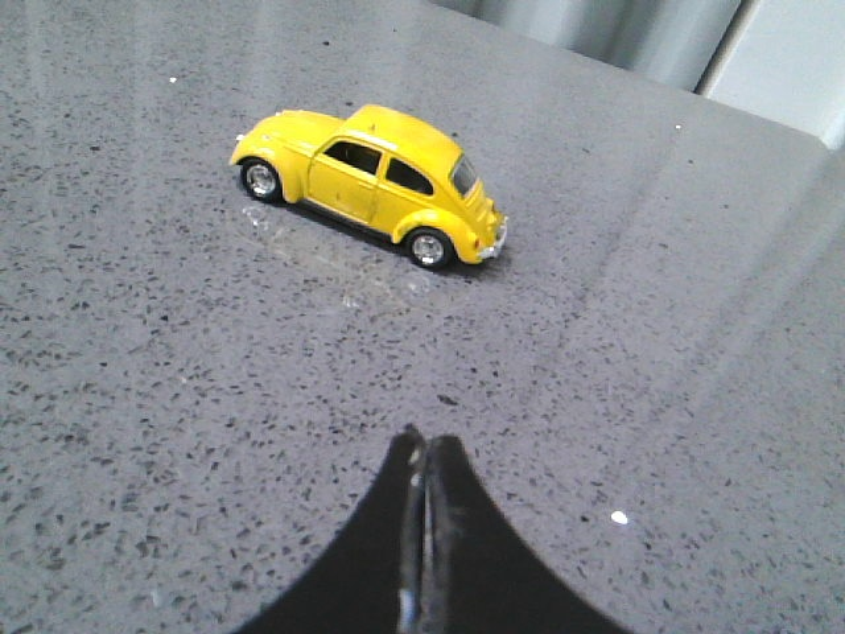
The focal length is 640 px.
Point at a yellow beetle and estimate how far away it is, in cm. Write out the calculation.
Position in the image: (383, 171)
Edge pixels: (256, 125), (506, 228)
Size in the image = √((506 − 256)² + (228 − 125)²) = 270 px
Actual size ≈ 10.6 cm
Depth = focal length × actual size / size in the image = 640 × 10.6 / 270 = 25.1 cm
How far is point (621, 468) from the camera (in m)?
0.196
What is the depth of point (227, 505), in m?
0.151
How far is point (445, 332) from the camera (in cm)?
22.3
